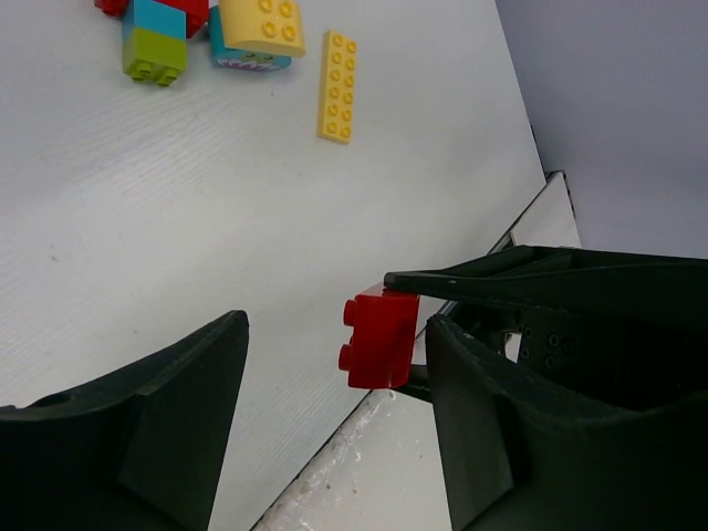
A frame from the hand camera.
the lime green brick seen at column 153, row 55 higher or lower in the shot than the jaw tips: Higher.
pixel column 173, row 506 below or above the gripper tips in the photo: Below.
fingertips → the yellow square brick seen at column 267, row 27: 22.9 cm.
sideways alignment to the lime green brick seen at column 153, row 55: Left 11.7 cm.
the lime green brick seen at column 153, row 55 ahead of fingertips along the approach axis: 18.9 cm.
